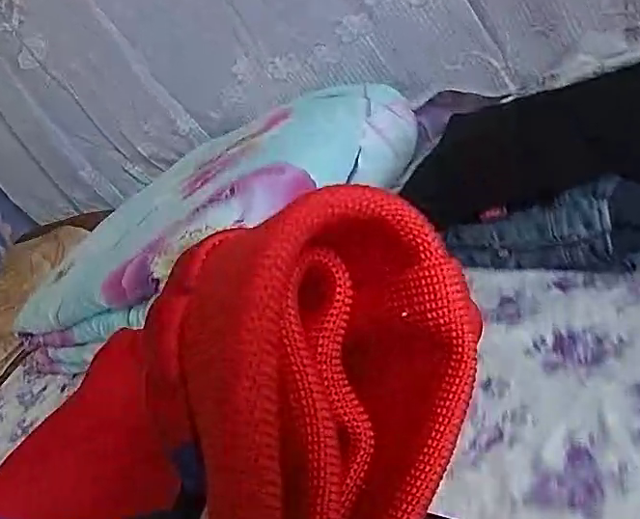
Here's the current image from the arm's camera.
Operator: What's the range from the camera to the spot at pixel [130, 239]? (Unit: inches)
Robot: roughly 25.2 inches
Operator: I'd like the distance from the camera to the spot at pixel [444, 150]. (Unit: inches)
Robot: roughly 22.0 inches
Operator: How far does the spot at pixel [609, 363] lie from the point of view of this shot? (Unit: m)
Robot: roughly 0.319 metres
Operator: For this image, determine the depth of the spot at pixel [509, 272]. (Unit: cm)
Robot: roughly 45.3 centimetres
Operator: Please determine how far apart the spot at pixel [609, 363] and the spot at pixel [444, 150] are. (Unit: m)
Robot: roughly 0.294 metres
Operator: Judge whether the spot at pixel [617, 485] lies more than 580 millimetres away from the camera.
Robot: no
